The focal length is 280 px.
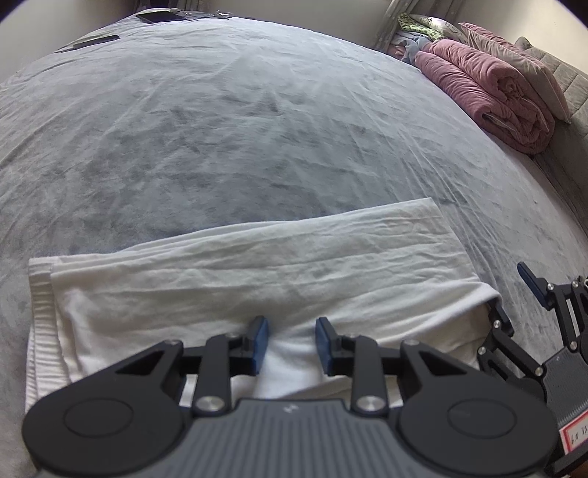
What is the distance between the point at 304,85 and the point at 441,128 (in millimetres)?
345

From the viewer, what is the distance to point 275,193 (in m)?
0.233

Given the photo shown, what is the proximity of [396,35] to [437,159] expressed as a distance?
2.026 m

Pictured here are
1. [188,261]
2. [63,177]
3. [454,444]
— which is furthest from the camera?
[63,177]

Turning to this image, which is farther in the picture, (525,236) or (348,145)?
(525,236)

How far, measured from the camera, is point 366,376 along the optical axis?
72 mm

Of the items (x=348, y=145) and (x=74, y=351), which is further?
(x=348, y=145)

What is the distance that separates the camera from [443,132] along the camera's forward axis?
0.503 metres

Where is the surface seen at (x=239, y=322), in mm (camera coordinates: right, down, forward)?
(-29, 37, 157)

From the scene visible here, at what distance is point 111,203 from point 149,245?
0.224 ft

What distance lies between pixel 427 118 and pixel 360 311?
0.578 m

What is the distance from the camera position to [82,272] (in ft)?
0.422

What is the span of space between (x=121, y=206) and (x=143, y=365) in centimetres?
16.0

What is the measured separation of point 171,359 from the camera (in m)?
0.079

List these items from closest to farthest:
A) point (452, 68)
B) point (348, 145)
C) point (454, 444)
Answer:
1. point (454, 444)
2. point (348, 145)
3. point (452, 68)

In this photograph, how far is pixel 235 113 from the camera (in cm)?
30.4

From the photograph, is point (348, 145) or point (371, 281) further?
point (348, 145)

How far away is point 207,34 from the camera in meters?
0.594

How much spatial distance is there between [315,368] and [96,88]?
49.3 centimetres

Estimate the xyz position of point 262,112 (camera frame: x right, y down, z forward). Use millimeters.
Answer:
(-35, -189, 320)

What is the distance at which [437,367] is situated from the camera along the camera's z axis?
7.7 centimetres

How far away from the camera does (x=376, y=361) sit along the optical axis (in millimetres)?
82

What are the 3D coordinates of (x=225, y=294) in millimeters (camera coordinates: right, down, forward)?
(-38, 21, 161)
